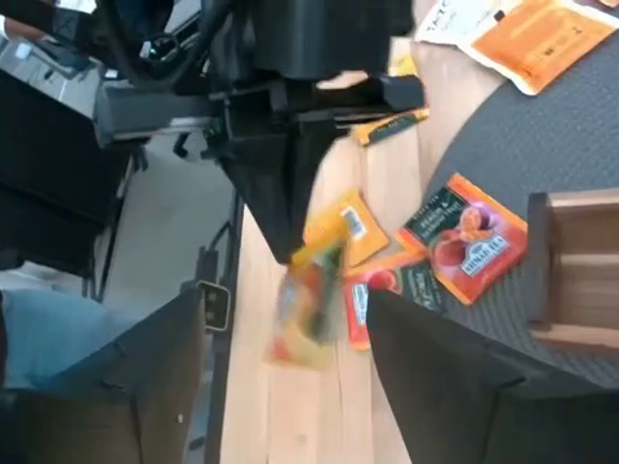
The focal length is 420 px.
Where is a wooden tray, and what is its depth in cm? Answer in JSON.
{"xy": [596, 259], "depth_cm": 23.6}
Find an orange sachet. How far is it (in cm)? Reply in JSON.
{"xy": [535, 38], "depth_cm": 29.8}
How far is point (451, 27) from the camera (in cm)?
35.6
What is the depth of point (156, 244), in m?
1.98
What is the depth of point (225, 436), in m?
0.38
